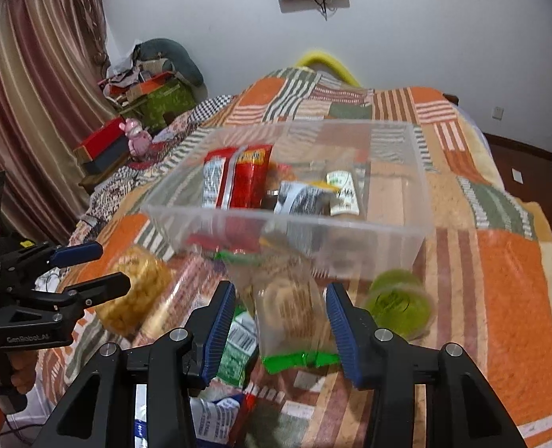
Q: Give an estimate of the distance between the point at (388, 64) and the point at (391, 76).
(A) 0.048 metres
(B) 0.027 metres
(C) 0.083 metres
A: C
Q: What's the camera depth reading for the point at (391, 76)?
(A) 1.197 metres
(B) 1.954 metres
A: A
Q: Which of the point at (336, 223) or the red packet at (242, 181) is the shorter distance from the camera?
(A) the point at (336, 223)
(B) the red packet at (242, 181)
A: A
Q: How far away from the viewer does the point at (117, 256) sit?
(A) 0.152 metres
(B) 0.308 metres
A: B
